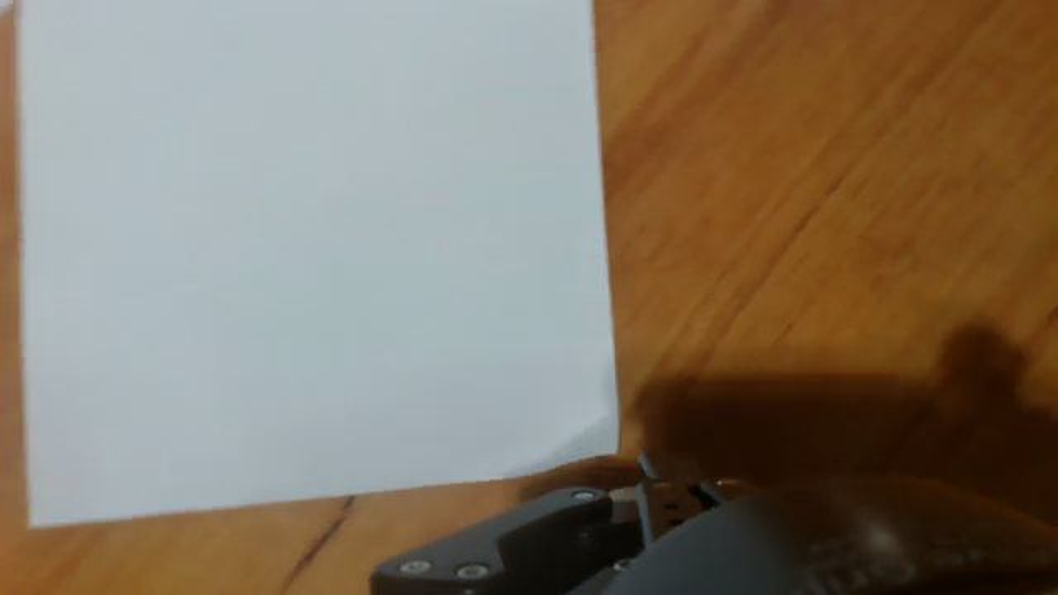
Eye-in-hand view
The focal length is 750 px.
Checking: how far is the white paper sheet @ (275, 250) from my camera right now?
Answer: Approximately 27.2 cm.
